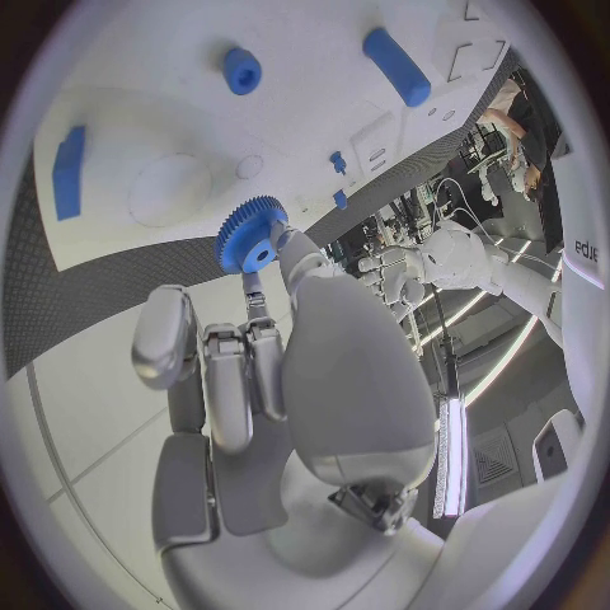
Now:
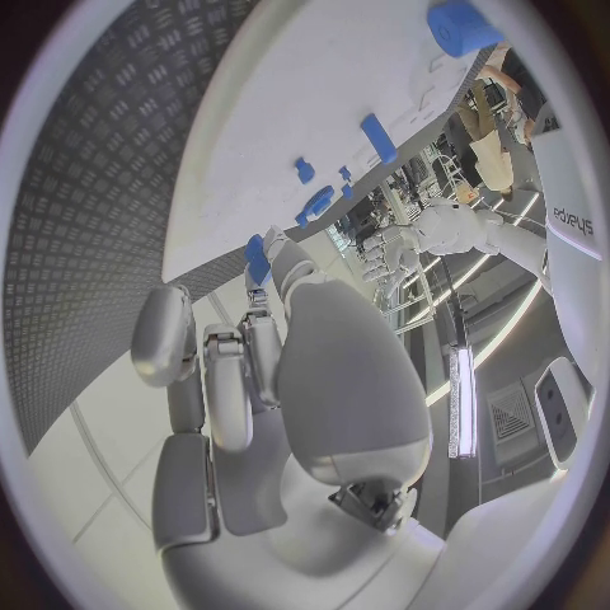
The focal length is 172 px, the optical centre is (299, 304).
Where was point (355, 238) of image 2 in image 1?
[346, 267]
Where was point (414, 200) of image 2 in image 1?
[412, 234]
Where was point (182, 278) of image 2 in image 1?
[98, 268]
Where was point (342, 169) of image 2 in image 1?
[335, 156]
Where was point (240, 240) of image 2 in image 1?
[179, 228]
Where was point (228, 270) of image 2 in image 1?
[175, 272]
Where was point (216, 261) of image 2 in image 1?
[149, 254]
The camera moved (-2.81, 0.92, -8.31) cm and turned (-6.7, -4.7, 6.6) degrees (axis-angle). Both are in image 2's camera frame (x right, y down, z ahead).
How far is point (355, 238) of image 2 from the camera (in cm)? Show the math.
Same point in image 1: (346, 267)
Lens distortion: too large to triangulate
Estimated depth ≈ 187.6 cm
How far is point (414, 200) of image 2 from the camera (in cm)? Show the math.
Same point in image 1: (412, 234)
Lens distortion: too large to triangulate
Estimated depth ≈ 68.0 cm
